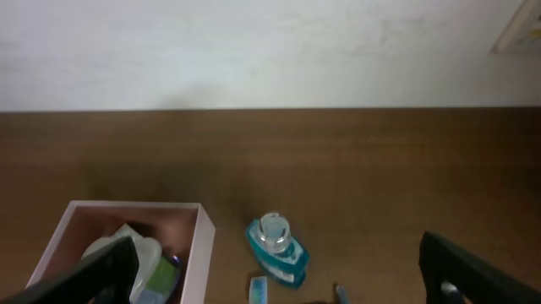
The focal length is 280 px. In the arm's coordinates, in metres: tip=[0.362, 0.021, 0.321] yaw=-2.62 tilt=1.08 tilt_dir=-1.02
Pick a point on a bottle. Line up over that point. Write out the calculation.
Bottle: at (282, 257)
Where the gripper would land: below the picture
Gap right in the picture ≈ 0.005 m
Gap up in the picture ≈ 0.056 m
Picture right, in the arm's axes = (cos(yaw), sin(yaw)) = (cos(-2.62), sin(-2.62)) = (-0.867, -0.498)
Picture up, in the arm's axes = (-sin(yaw), cos(yaw)) = (0.498, -0.867)
Move = gap right · picture right + gap up · picture up = 0.005 · (-0.867, -0.498) + 0.056 · (0.498, -0.867) = (0.024, -0.051) m
New position = tip + move = (0.362, 0.021) + (0.024, -0.051) = (0.386, -0.030) m
Length of the move = √(0.024² + (-0.051)²) = 0.056 m
Lined up to begin with (within 0.02 m)? 0.056 ≥ 0.02, so no
